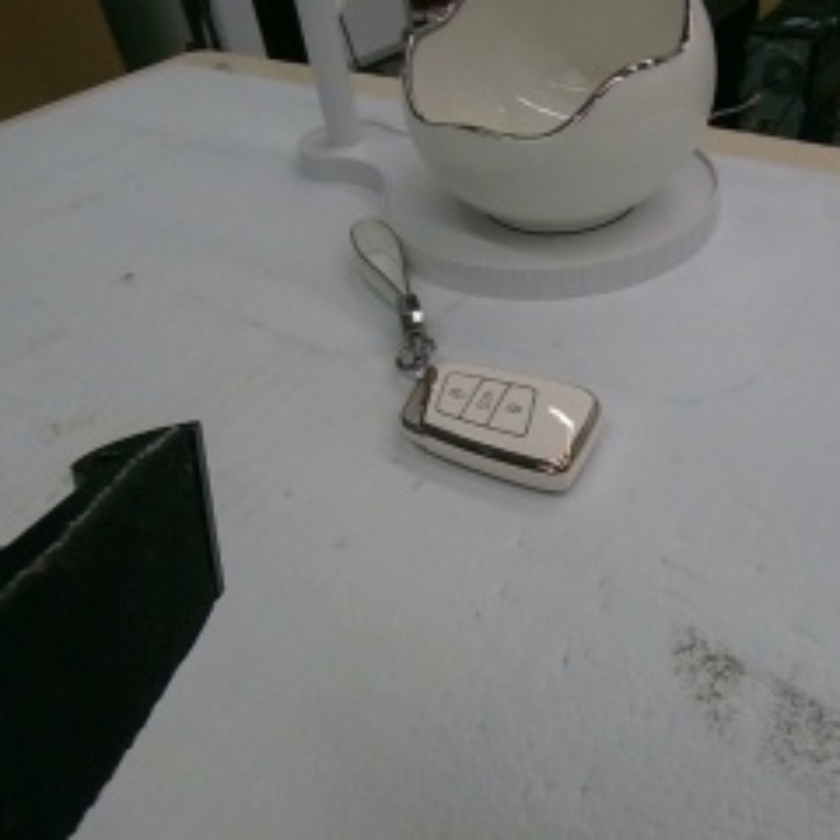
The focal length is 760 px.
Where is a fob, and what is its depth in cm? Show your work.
Position in the image: (512, 425)
Edge pixels: (406, 400), (592, 447)
Size in pixels = √((592 - 406)² + (447 - 400)²) = 192 px
Actual size ≈ 6.6 cm
Distance = focal length × actual size / size in pixels = 760 × 6.6 / 192 = 26.1 cm
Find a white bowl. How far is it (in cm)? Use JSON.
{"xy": [558, 89], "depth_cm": 37.3}
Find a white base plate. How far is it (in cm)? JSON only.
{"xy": [470, 253], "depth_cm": 33.5}
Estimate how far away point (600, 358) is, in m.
0.29
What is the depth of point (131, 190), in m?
0.46
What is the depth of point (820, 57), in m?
1.53
